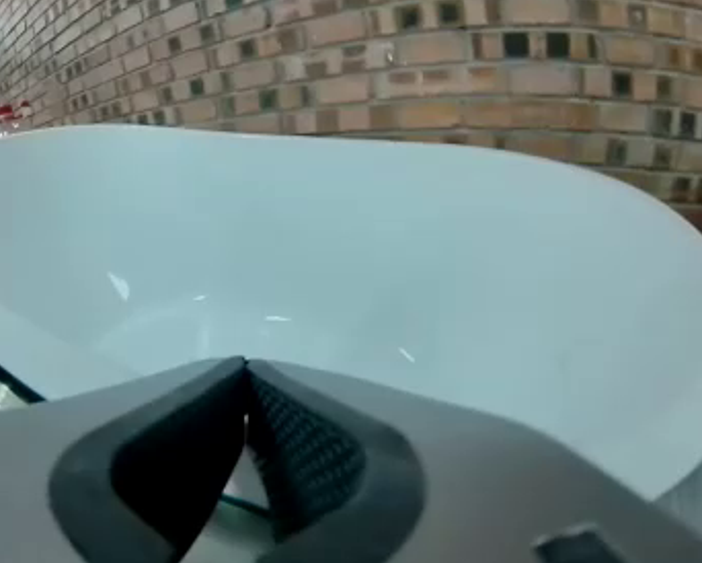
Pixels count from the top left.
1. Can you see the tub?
Yes.
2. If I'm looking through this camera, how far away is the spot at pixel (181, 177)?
Approx. 0.649 metres.
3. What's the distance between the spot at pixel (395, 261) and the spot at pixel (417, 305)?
Approx. 0.092 metres.
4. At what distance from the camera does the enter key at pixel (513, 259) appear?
I can't find the enter key in this picture.
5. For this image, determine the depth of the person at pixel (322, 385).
The camera can't see the person from here.
